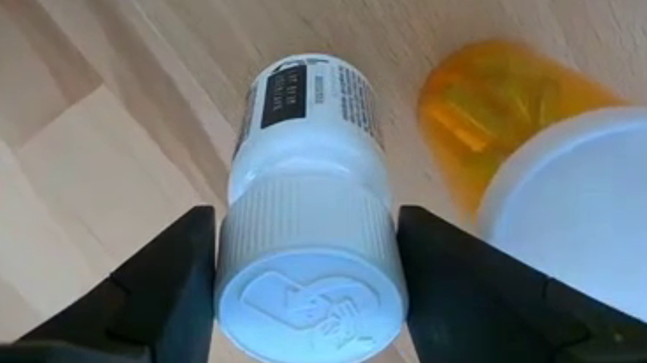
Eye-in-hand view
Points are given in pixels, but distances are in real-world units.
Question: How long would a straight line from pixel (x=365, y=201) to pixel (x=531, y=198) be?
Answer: 2.8 cm

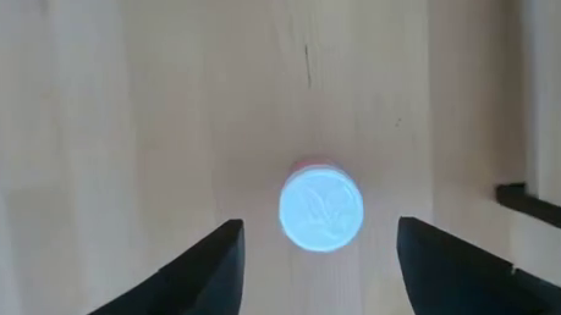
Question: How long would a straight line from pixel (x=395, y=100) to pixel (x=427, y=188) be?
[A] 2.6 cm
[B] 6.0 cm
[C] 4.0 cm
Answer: [B]

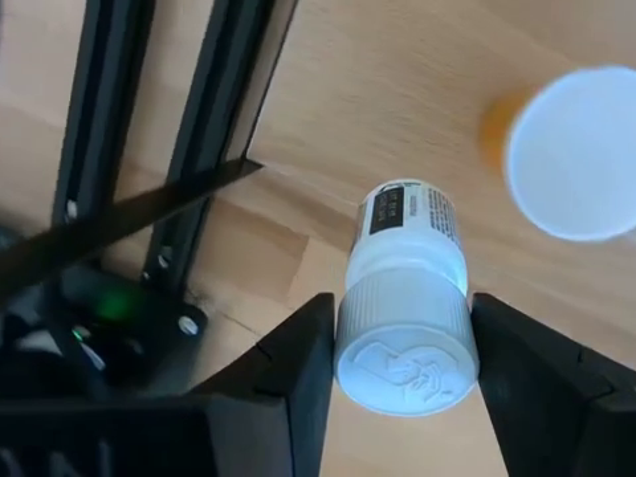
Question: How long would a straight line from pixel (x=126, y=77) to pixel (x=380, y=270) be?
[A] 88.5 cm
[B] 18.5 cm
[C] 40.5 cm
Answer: [B]

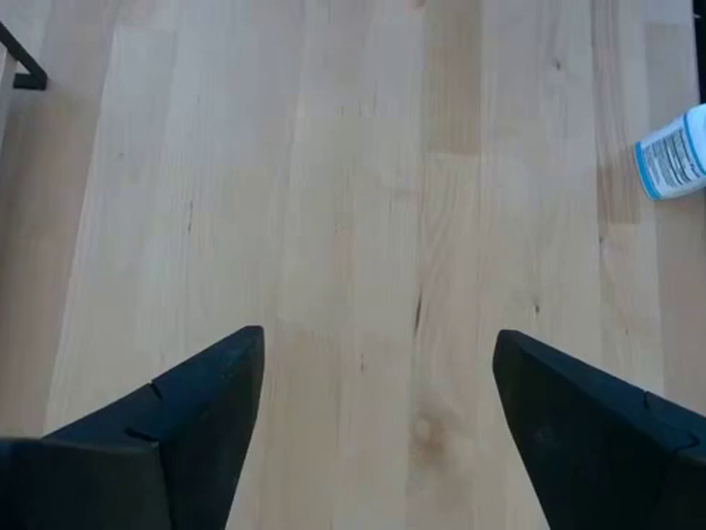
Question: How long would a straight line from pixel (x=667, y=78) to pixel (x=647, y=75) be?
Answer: 1.7 cm

